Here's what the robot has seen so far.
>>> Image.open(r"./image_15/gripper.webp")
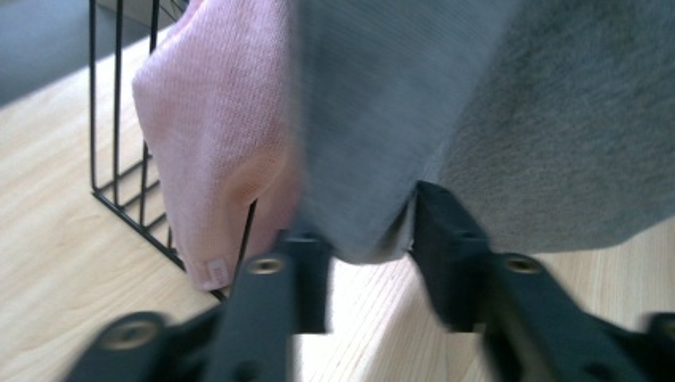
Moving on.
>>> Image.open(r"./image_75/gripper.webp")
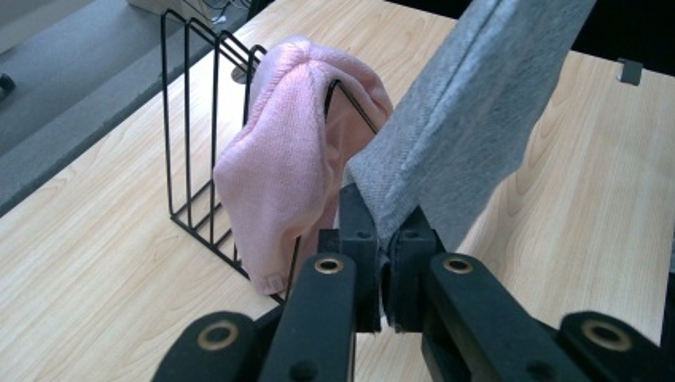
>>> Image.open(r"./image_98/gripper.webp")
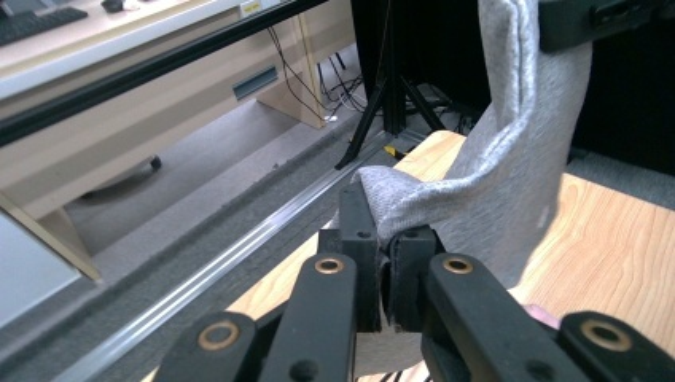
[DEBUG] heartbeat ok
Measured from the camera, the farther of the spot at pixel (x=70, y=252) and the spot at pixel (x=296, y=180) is the spot at pixel (x=296, y=180).
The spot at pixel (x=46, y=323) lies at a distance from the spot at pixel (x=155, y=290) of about 36.8 cm.
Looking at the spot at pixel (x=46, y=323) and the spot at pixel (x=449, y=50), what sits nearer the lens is the spot at pixel (x=46, y=323).
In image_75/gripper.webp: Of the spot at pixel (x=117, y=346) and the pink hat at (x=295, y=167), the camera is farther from the spot at pixel (x=117, y=346).
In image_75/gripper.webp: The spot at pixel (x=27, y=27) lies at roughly 105.2 cm from the camera.
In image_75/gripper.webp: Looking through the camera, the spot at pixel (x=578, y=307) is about 29.0 cm away.
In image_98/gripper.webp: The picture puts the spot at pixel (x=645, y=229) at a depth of 43.7 cm.
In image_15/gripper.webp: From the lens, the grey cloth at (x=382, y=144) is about 8.5 cm away.
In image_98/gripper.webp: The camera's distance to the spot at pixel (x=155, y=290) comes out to 119.9 cm.
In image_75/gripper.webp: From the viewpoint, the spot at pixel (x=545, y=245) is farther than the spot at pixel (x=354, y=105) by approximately 10.9 cm.
